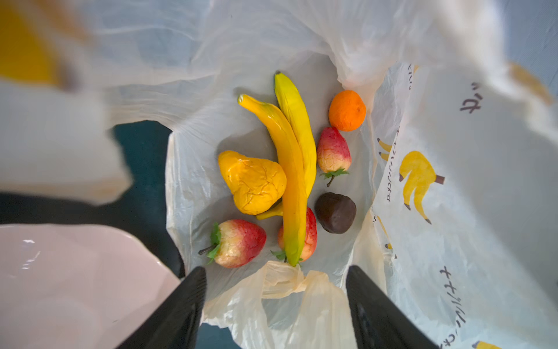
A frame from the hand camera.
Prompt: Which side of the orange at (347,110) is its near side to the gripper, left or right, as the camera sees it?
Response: left

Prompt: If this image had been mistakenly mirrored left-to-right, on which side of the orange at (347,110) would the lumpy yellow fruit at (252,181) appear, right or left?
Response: right

